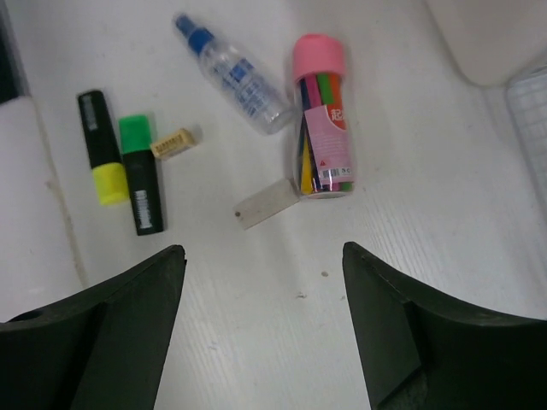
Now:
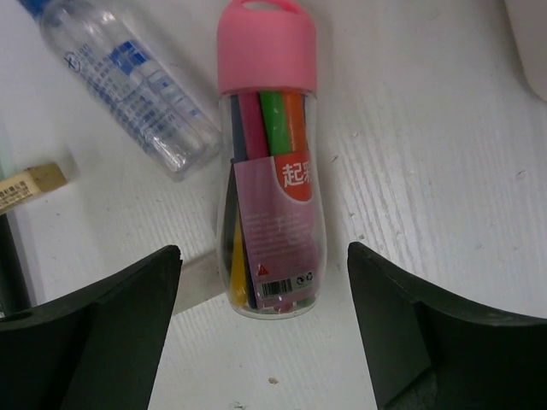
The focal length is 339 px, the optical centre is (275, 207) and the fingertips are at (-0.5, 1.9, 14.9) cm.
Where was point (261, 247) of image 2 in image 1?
[321, 151]
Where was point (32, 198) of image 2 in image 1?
[177, 151]
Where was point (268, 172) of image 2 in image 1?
[323, 112]
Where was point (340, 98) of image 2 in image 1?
[357, 89]
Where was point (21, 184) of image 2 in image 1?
[179, 137]
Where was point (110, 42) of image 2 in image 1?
[233, 62]
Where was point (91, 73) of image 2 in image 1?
[226, 74]
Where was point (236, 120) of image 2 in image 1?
[304, 90]
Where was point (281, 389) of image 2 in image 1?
[330, 281]
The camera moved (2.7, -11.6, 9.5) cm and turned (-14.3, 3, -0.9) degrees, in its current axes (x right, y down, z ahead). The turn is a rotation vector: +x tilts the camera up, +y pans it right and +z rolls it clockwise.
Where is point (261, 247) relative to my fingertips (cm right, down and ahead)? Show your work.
In image 1: (321, 151)
Lens distortion: small
Without the rotation = (321, 151) rotated by (14.3, -3, 0.9) degrees = (307, 60)
Parallax in y = 60 - 247 = -187 px
Pixels from centre = 60 - 207 = -147 px
Depth = (focal length · move down - pixels from centre · move ahead) / parallax = (339 · (-11.6) - (-147) · 9.5) / (-187) = (-3932.4 - (-1396.5)) / (-187) = -2535.9 / (-187) = 13.6 cm
Right of the camera = (x - centre x) · depth / focal length = (261 - 275) · 13.6 / 339 = -0.6 cm
Down from the camera = (y - centre y) · depth / focal length = (247 - 207) · 13.6 / 339 = 1.6 cm
From the fingertips = (right, down, depth) - fingertips = (-0.6, 1.6, 13.6) - (-0.5, 1.9, 14.9) = (-0.1, -0.3, -1.3) cm
If I closed now, would that point be between the fingertips? maybe
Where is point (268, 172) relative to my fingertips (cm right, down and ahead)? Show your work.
In image 1: (323, 112)
Lens distortion: small
Without the rotation = (323, 112) rotated by (14.3, -3, 0.9) degrees = (312, 13)
Parallax in y = 13 - 172 = -159 px
Pixels from centre = 13 - 207 = -194 px
Depth = (focal length · move down - pixels from centre · move ahead) / parallax = (339 · (-11.6) - (-194) · 9.5) / (-159) = (-3932.4 - (-1843)) / (-159) = -2089.4 / (-159) = 13.1 cm
Right of the camera = (x - centre x) · depth / focal length = (268 - 275) · 13.1 / 339 = -0.3 cm
Down from the camera = (y - centre y) · depth / focal length = (172 - 207) · 13.1 / 339 = -1.4 cm
From the fingertips = (right, down, depth) - fingertips = (-0.3, -1.4, 13.1) - (-0.5, 1.9, 14.9) = (0.2, -3.3, -1.8) cm
If I closed now, would that point be between the fingertips? no
